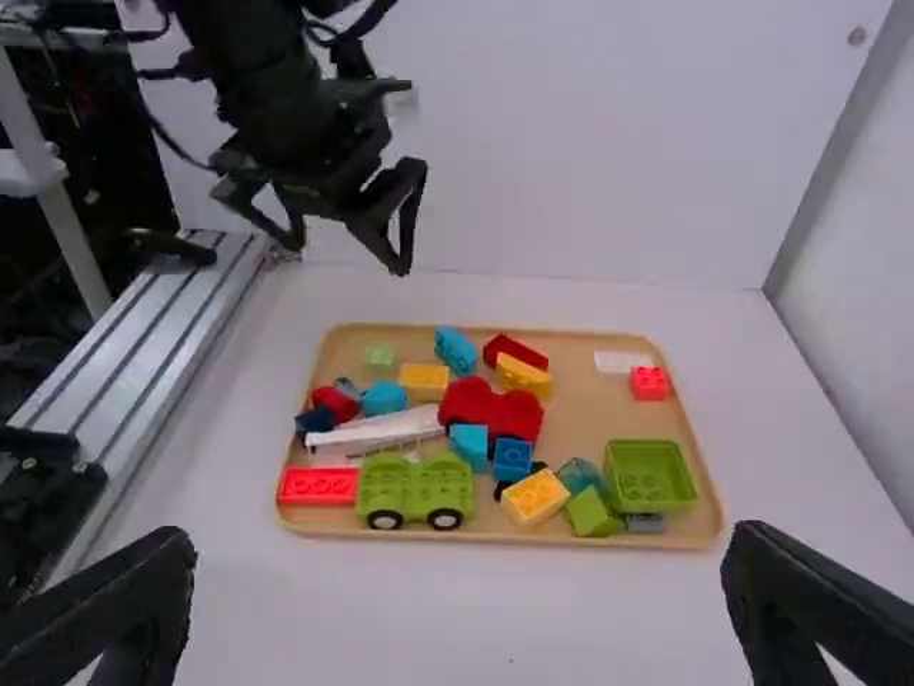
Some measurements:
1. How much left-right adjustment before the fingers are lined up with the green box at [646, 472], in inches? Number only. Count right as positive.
6.2
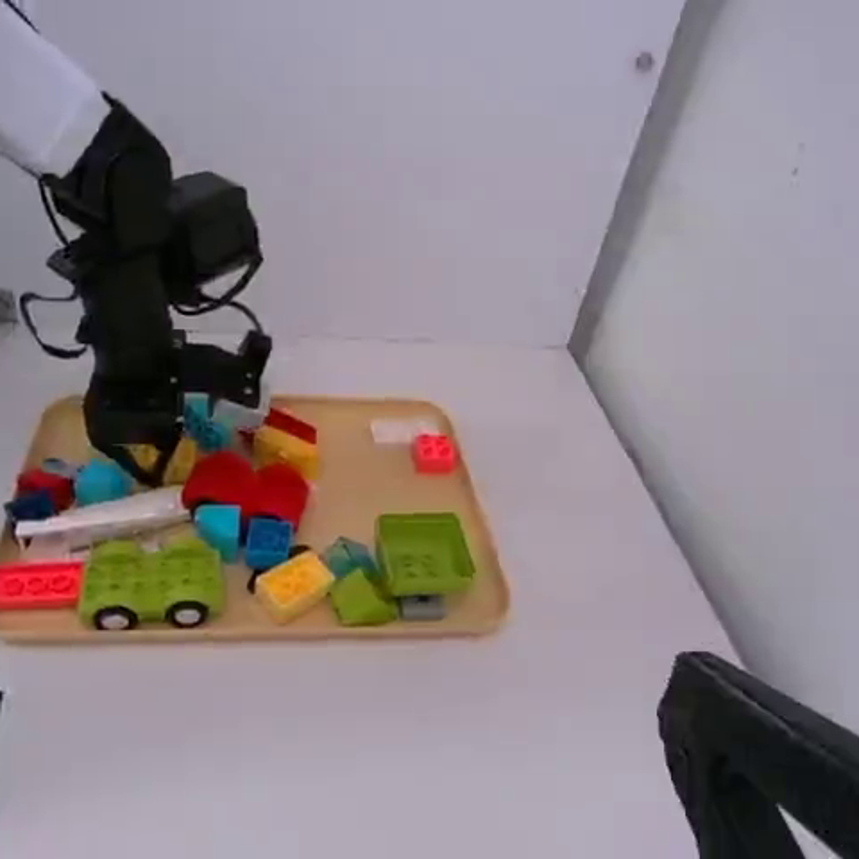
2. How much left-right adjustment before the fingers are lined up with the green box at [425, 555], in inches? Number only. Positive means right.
2.7
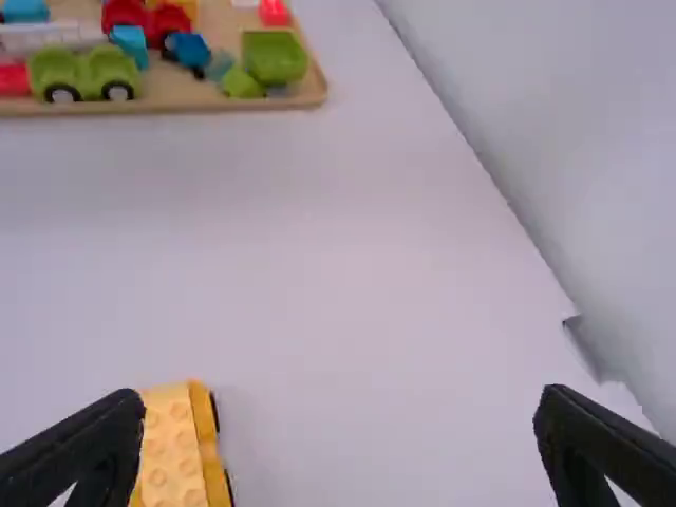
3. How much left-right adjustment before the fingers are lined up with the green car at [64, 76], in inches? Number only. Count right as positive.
-10.3
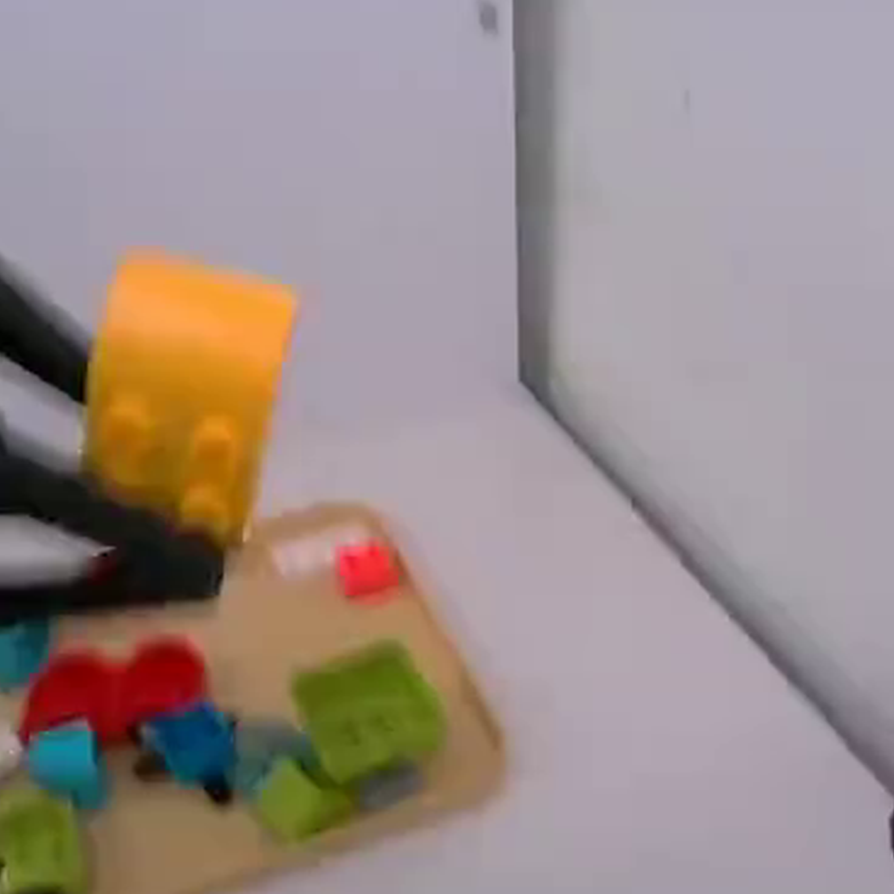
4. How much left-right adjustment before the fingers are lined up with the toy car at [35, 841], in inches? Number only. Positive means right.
-7.5
